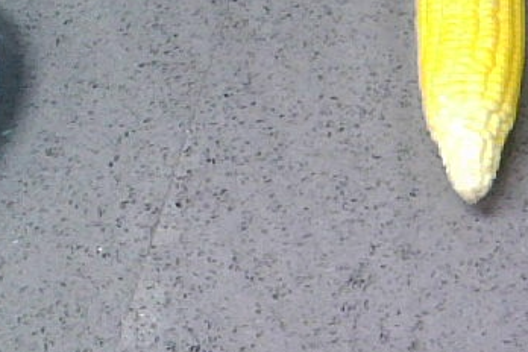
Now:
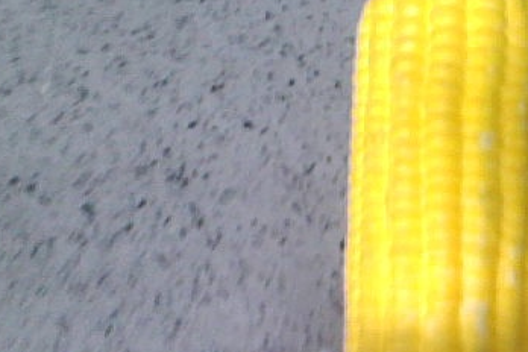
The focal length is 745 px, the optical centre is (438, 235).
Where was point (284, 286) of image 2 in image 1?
[377, 36]
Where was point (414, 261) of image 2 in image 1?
out of view
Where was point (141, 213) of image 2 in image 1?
[297, 7]
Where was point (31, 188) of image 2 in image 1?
out of view
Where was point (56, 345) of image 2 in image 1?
[246, 61]
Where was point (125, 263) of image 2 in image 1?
[287, 27]
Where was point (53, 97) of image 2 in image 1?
out of view
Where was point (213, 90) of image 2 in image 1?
out of view
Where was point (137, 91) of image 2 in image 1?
out of view
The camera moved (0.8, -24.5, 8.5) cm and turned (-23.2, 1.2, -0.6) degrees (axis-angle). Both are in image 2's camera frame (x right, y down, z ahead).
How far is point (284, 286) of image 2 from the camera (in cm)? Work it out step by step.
Match in image 1: (377, 36)
Lens distortion: small
Without the rotation = (377, 36) rotated by (23.2, -1.2, 0.6) degrees = (350, -352)
Disparity in y = -352 - 286 = -638 px
Pixels from centre = -352 - 235 = -587 px
Depth = (focal length * move down - pixels from centre * move ahead) / disparity = (745 * (-24.5) - (-587) * 8.5) / (-638) = (-18252.5 - (-4989.5)) / (-638) = -13263 / (-638) = 20.8 cm
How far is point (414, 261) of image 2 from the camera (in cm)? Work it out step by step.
Match in image 1: out of view, so can't triangulate
Depth by eye ≈ 16.5 cm
